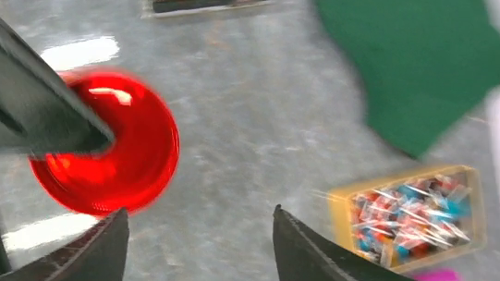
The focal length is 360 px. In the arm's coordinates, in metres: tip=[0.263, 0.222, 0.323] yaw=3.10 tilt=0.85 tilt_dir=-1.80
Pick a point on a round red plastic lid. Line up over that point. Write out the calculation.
Round red plastic lid: at (128, 177)
Going straight down, the gripper lands at: (149, 178)
Gap right in the picture ~ -0.029 m
Gap up in the picture ~ 0.017 m
Picture right, in the arm's axes = (cos(yaw), sin(yaw)) = (cos(3.10), sin(3.10)) = (-0.999, 0.042)
Picture up, in the arm's axes = (-sin(yaw), cos(yaw)) = (-0.042, -0.999)
Move = gap right * picture right + gap up * picture up = -0.029 * (-0.999, 0.042) + 0.017 * (-0.042, -0.999) = (0.028, -0.018) m
Target = tip + move = (0.263, 0.222) + (0.028, -0.018) = (0.291, 0.204) m
Distance to move = sqrt(0.028**2 + (-0.018)**2) = 0.033 m
Lined up to begin with (within 0.02 m)? 0.033 >= 0.02, so no
